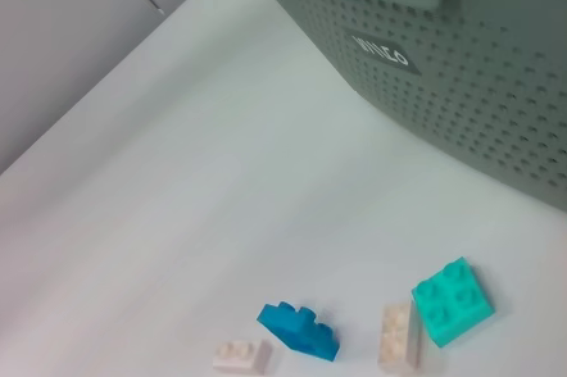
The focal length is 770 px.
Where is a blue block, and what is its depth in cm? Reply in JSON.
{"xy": [298, 330], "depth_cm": 38.7}
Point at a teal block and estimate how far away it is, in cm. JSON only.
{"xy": [452, 301], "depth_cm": 36.9}
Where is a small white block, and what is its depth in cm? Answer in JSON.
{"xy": [241, 355], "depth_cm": 43.2}
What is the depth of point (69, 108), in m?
0.85
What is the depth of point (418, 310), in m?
0.39
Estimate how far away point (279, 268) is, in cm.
46.6
